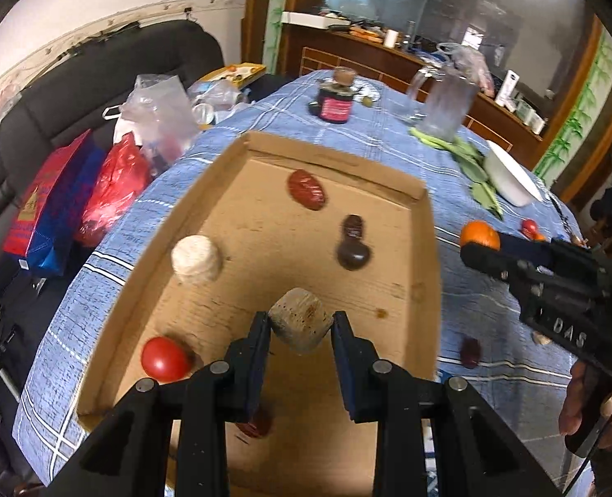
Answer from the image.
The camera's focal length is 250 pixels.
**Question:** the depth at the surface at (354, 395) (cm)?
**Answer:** 6.5 centimeters

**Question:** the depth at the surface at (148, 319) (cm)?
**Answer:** 15.5 centimeters

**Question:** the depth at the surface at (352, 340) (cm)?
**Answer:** 9.0 centimeters

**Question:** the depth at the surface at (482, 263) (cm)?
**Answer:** 13.0 centimeters

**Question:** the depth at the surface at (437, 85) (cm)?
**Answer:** 31.8 centimeters

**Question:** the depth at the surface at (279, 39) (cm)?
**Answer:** 90.0 centimeters

